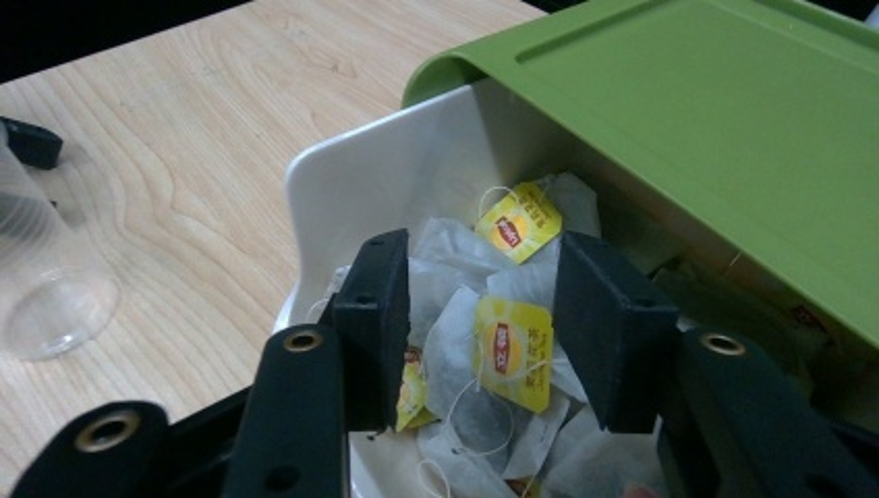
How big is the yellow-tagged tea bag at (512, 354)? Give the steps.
Real size ≈ 2.9 cm
Opposite edges: (509, 397), (516, 302)
Apparent size = √((516 − 509)² + (397 − 302)²) = 95 px
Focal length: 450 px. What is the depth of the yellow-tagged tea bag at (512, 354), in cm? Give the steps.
Distance from the camera = focal length × real size / apparent size = 450 × 2.9 / 95 = 13.7 cm
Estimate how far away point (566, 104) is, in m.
0.11
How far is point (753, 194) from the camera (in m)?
0.10
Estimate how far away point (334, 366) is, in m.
0.06
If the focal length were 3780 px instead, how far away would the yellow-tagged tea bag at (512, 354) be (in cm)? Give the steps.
Distance from the camera = focal length × real size / apparent size = 3780 × 2.9 / 95 = 115.4 cm
